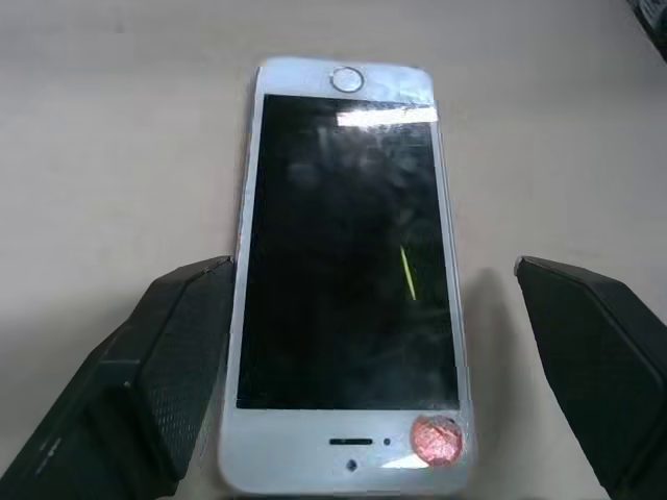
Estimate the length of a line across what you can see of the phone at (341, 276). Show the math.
Actual size ≈ 5.5 cm
Opposite edges: (235, 275), (458, 278)
Apparent size = √((458 − 235)² + (278 − 275)²) = 223 px
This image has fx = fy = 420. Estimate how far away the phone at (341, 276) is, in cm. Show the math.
Depth = focal length × actual size ÷ apparent size = 420 × 5.5 ÷ 223 = 10.4 cm
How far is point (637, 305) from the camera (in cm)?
6.8
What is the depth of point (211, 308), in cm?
8.5
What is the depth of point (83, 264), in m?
0.101
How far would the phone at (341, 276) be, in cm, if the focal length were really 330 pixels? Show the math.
Depth = focal length × actual size ÷ apparent size = 330 × 5.5 ÷ 223 = 8.1 cm
